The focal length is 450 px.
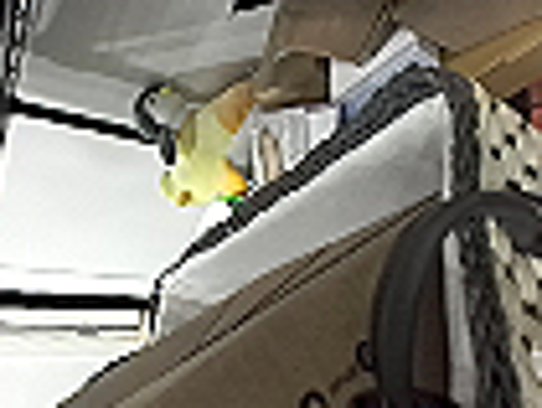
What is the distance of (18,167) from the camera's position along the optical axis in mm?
1080

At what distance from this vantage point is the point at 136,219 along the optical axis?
140.0cm

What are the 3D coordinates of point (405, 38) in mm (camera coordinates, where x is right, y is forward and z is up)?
(133, 432, 164)

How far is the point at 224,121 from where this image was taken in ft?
2.53

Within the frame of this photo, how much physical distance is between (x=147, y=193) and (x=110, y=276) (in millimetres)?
630

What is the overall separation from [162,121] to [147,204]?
0.51 meters

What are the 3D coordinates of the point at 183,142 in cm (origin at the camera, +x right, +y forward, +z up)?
(-15.4, 82.7, 11.1)

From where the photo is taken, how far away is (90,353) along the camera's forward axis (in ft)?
9.64

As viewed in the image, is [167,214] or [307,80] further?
[167,214]

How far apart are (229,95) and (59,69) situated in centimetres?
30.0

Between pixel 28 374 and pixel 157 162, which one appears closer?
pixel 157 162

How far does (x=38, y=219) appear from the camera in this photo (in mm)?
1335

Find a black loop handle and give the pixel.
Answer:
[446, 260]

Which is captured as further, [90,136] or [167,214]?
[167,214]

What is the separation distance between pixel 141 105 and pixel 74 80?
127 mm

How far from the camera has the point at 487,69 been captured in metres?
0.40

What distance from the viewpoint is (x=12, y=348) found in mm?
2735

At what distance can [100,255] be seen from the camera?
1.61 m
